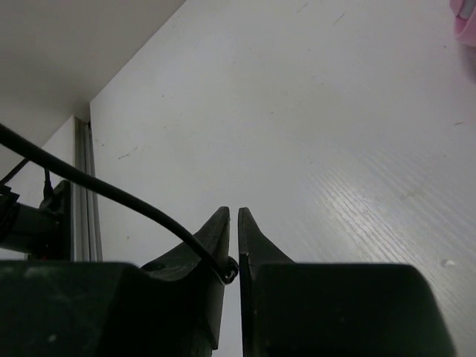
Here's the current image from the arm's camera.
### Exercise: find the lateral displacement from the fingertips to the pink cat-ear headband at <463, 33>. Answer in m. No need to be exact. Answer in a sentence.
The horizontal offset in the image from the tool tip to the pink cat-ear headband at <463, 33> is 0.14m right.

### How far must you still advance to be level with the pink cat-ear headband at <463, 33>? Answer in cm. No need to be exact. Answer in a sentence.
The remaining forward travel before the fingers are even with the pink cat-ear headband at <463, 33> is 10cm.

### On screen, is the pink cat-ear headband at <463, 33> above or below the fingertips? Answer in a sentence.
In the shot, the pink cat-ear headband at <463, 33> is above the fingertips.

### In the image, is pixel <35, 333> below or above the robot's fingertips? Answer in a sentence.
In the image, pixel <35, 333> is below the robot's fingertips.

